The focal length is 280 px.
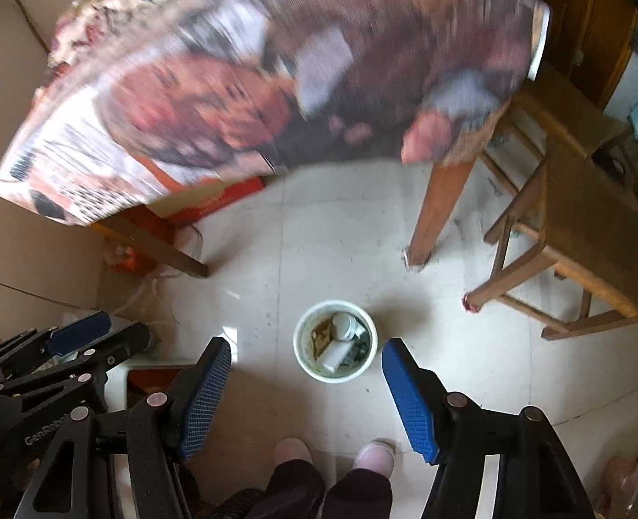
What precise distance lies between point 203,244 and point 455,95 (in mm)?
904

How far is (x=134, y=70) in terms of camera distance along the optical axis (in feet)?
0.50

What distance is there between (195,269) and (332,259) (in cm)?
43.0

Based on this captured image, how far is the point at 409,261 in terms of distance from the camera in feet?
2.49

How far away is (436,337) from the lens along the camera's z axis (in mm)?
701

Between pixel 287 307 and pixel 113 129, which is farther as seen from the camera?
pixel 287 307

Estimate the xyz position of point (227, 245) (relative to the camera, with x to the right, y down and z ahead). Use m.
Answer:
(-0.304, -0.049, 0.907)

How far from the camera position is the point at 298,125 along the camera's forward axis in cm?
24.5

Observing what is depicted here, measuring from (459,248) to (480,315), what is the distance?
206mm

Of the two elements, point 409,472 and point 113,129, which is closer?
point 113,129

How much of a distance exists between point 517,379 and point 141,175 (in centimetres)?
97.3

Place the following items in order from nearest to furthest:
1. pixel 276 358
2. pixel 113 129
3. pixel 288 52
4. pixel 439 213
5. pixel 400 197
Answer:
pixel 288 52
pixel 113 129
pixel 439 213
pixel 276 358
pixel 400 197

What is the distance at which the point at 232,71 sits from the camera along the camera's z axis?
0.18 m

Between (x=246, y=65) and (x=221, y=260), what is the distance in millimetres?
782

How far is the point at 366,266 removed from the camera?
0.80 metres

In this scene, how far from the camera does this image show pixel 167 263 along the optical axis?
71.7 cm

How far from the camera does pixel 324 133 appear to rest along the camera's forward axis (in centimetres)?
25.6

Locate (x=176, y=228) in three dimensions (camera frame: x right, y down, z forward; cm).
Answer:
(-53.6, -12.3, 96.8)

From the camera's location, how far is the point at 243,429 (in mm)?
707

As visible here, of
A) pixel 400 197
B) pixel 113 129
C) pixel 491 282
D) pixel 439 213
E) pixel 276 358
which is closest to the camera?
pixel 113 129

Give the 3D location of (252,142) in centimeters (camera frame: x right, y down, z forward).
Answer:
(-6.6, -12.0, 26.4)

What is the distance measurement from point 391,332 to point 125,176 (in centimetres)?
69.4

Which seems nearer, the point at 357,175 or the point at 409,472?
the point at 409,472
